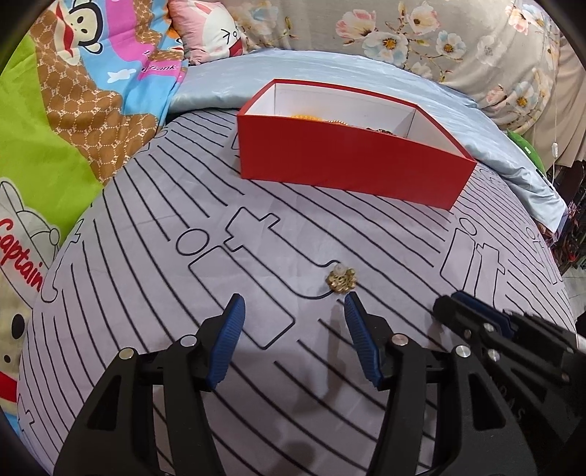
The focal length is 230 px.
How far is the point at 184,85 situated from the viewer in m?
0.350

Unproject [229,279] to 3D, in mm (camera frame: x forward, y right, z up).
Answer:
(138, -40, -27)

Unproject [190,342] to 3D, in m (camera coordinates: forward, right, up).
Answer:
(0.072, -0.039, -0.040)

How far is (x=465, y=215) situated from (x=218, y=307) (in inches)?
10.32

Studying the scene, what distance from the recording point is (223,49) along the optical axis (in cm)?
61.2

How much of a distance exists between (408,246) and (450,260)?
0.044 meters

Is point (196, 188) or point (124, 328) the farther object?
point (196, 188)

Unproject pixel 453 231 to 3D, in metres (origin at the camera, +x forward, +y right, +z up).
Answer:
(0.183, 0.159, 0.006)

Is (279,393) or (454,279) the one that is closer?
(279,393)

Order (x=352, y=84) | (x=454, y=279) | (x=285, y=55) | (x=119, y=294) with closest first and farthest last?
(x=119, y=294)
(x=454, y=279)
(x=352, y=84)
(x=285, y=55)

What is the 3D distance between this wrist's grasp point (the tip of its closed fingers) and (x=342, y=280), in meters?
0.034

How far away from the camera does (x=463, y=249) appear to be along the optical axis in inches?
6.66

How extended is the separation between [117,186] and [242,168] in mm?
147

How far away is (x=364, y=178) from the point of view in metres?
0.191

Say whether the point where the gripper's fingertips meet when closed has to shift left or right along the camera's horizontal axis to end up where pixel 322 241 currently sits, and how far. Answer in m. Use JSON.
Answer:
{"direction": "right", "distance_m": 0.022}

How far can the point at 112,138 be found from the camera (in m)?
0.252

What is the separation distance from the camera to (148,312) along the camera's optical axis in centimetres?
11.6

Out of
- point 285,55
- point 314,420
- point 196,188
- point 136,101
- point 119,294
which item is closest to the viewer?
point 314,420

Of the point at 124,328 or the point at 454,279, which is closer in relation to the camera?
the point at 124,328

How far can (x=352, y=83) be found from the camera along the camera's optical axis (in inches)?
16.41

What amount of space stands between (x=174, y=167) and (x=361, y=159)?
0.626ft

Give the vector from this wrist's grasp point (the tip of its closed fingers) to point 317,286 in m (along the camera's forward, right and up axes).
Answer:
(0.010, 0.016, 0.004)

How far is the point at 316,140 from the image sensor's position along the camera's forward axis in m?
0.168

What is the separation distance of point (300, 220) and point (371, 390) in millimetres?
130

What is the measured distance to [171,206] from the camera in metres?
0.174

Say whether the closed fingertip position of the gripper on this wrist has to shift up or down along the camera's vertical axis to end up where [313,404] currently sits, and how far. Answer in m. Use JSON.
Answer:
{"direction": "down", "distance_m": 0.053}

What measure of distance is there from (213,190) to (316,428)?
197 mm
